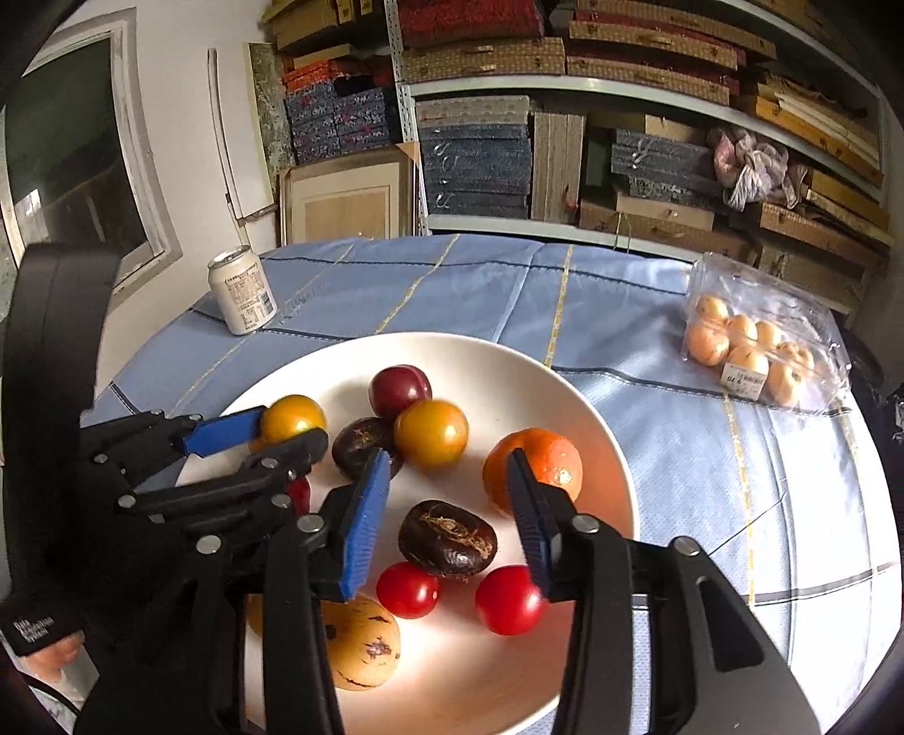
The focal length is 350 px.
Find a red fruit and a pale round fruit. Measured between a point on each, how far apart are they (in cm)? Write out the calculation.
Red fruit: at (396, 386), depth ≈ 20.2 cm
Pale round fruit: at (707, 345), depth ≈ 23.0 cm
Gap in the image plane ≈ 24.9 cm
Depth gap = 23.0 - 20.2 = 2.8 cm
Straight-line distance = √(gap in the image plane² + depth gap²) = √(24.9² + 2.8²) = 25.1 cm
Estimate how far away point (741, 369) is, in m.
0.20
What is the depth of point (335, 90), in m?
1.02
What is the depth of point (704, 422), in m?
0.20
